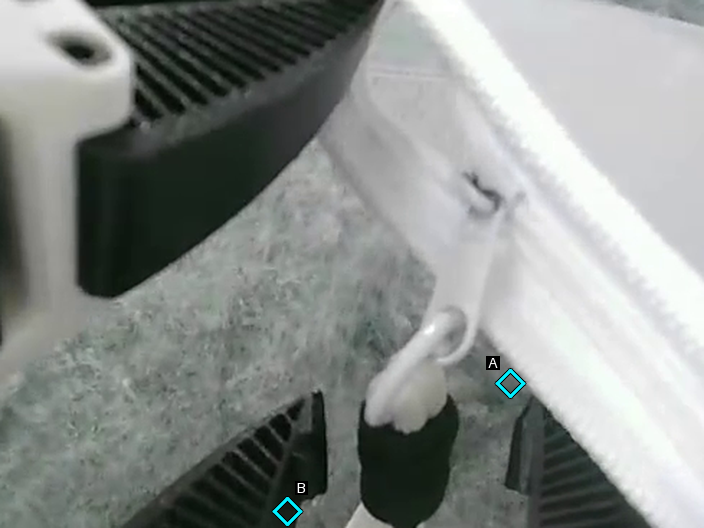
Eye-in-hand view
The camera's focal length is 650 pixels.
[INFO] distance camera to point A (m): 0.20
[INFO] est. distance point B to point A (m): 0.10
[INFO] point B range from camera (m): 0.11
